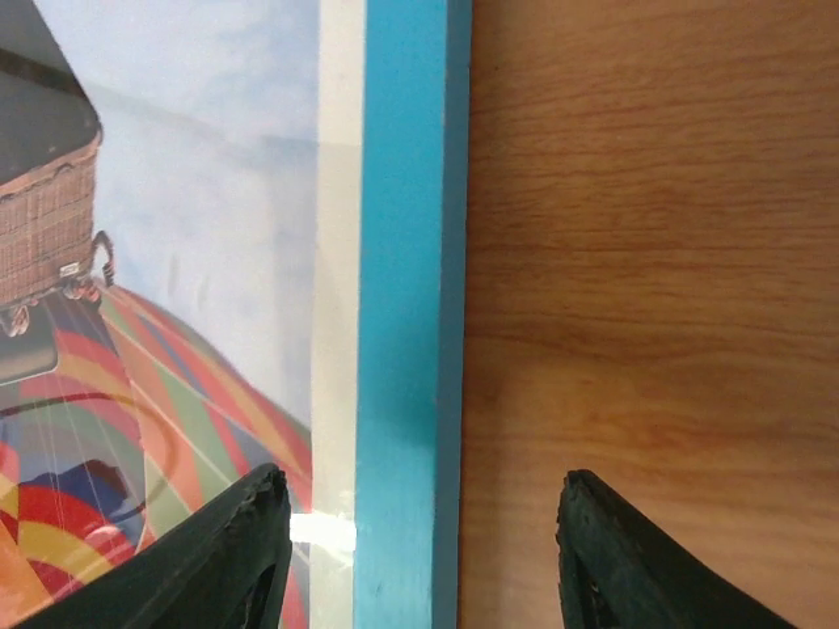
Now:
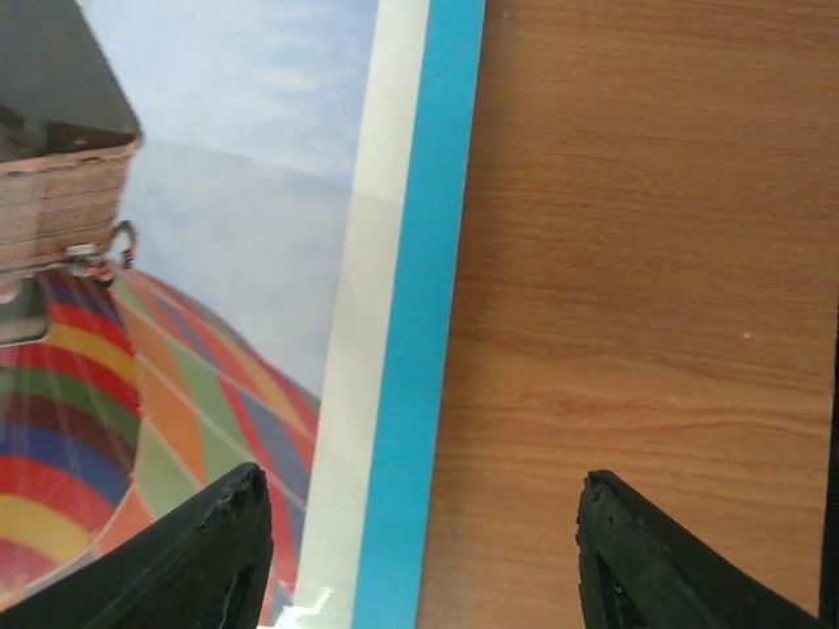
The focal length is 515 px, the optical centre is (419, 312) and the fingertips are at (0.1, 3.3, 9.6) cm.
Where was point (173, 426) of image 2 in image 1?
[172, 461]
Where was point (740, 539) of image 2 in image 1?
out of view
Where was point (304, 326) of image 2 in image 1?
[283, 338]
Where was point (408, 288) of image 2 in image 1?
[380, 272]
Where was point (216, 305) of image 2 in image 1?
[193, 320]
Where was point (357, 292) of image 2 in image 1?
[336, 287]
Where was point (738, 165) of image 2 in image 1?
out of view
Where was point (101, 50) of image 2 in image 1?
[54, 37]
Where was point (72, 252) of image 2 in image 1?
[64, 273]
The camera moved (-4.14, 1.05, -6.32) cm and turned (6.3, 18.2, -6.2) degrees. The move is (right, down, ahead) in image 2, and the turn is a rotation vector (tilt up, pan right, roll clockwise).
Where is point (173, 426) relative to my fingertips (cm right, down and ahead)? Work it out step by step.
In image 1: (172, 461)
Lens distortion: small
Corrected for the turn = (172, 461) rotated by (-6.3, -18.2, 6.2) degrees = (-119, 527)
Disparity in x = -119 - 173 = -292 px
Pixels from centre = -119 - 419 = -538 px
Depth = (focal length × move right - pixels from centre × move ahead) / disparity = (515 × (-4.14) - (-538) × (-6.32)) / (-292) = (-2132.1 - 3400.16) / (-292) = -5532.26 / (-292) = 18.9 cm
Right of the camera = (x - centre x) × depth / focal length = (173 - 419) × 18.9 / 515 = -9.0 cm
Down from the camera = (y - centre y) × depth / focal length = (426 - 312) × 18.9 / 515 = 4.2 cm
Offset = (right, down, depth) - fingertips = (-9.0, 4.2, 18.9) - (0.1, 3.3, 9.6) = (-9.1, 0.9, 9.3) cm
If I closed now, would that point be between the fingertips? no
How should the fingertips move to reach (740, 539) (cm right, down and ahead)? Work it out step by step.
In image 1: out of view, so can't triangulate
Depth ≈ 17.7 cm
Right of the camera ≈ 11.2 cm
Down from the camera ≈ 7.9 cm
Offset = (right, down, depth) - fingertips = (11.2, 7.9, 17.7) - (0.1, 3.3, 9.6) = (11.1, 4.6, 8.1) cm
If I closed now, would that point be between the fingertips? no
